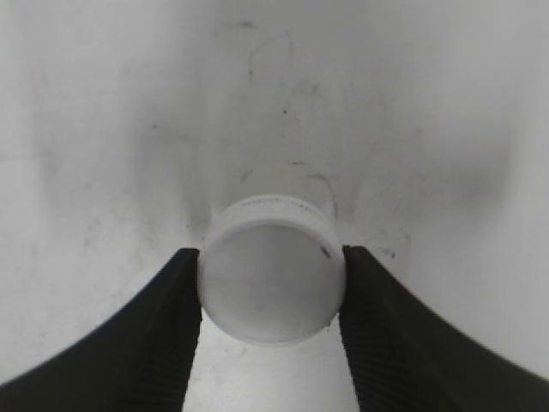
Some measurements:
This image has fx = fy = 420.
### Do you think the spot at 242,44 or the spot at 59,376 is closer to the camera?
the spot at 59,376

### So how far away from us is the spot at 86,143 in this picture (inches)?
4.7 inches

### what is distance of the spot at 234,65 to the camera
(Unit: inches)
4.5 inches

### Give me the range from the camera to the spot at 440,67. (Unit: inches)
4.6 inches

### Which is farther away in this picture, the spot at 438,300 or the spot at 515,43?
the spot at 438,300

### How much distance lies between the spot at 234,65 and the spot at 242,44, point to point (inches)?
0.2 inches

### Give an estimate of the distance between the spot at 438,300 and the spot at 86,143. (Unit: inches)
4.8 inches

